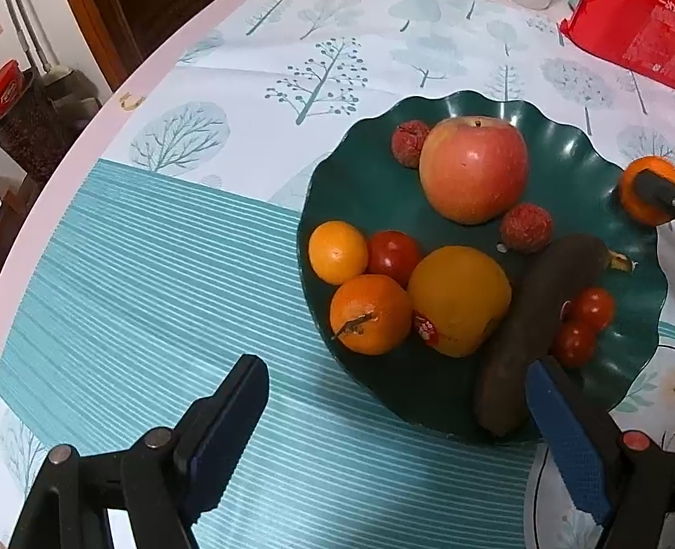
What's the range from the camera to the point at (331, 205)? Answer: 23.3 cm
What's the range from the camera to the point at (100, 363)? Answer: 22.0 cm
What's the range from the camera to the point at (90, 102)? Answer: 104.4 cm
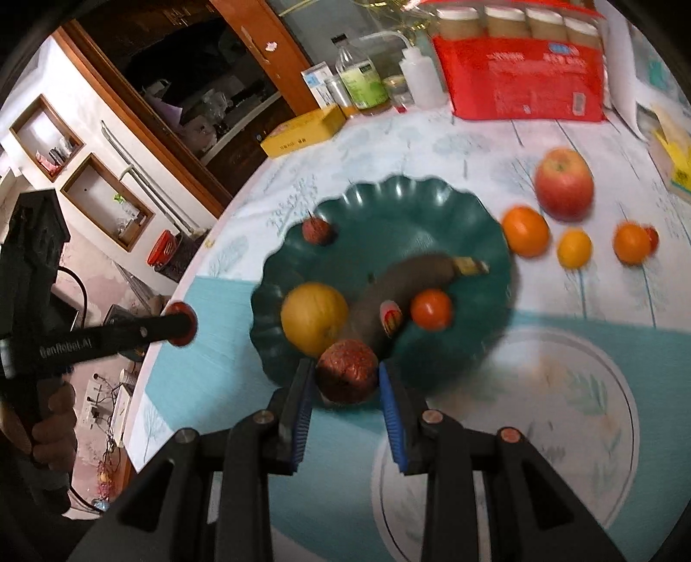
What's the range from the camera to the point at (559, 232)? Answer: 17.9 cm
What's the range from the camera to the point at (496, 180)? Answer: 23.8 cm
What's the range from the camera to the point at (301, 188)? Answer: 39.7 cm
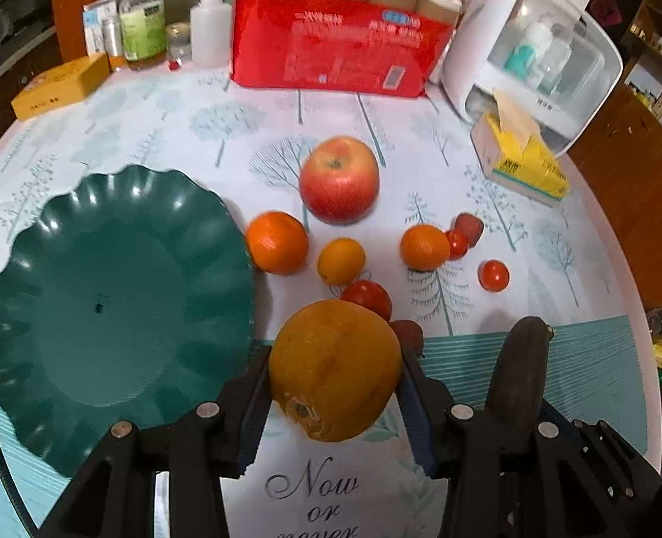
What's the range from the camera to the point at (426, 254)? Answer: 22.2 cm
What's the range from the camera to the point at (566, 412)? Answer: 20.4 cm
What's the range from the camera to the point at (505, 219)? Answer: 30.9 cm
